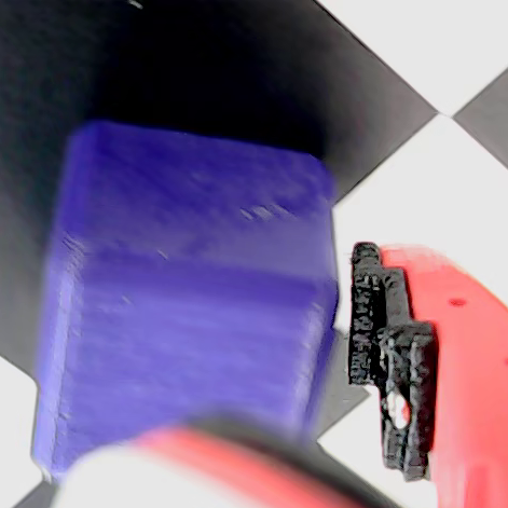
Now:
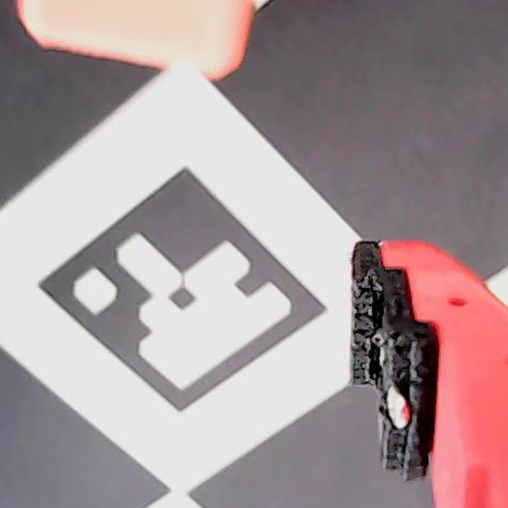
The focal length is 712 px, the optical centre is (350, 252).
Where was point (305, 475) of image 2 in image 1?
out of view
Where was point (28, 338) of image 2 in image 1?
out of view
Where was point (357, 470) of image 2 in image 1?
out of view
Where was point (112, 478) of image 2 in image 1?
out of view
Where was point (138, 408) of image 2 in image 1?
out of view
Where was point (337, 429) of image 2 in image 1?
out of view
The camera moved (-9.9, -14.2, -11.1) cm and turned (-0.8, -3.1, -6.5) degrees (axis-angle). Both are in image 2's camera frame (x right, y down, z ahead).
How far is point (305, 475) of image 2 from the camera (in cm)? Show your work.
In image 1: out of view, so can't triangulate
Depth by eye ≈ 13.3 cm
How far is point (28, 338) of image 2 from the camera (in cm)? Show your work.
In image 1: out of view, so can't triangulate
Depth by eye ≈ 12.3 cm
